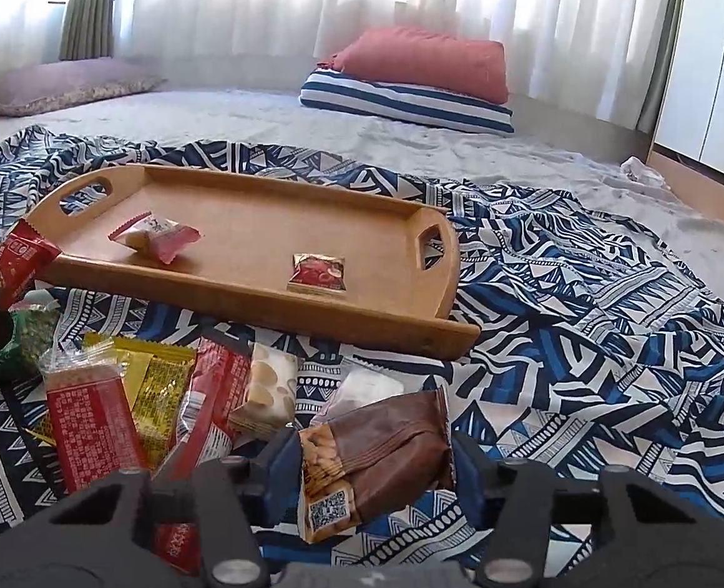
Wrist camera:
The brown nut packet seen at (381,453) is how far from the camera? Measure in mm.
about 133 mm
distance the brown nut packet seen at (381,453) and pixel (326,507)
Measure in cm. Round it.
about 2 cm
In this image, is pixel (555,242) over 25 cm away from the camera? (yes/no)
yes
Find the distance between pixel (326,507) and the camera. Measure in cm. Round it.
about 13 cm
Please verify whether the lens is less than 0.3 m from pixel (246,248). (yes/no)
no
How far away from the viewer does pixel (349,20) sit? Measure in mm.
about 1511 mm
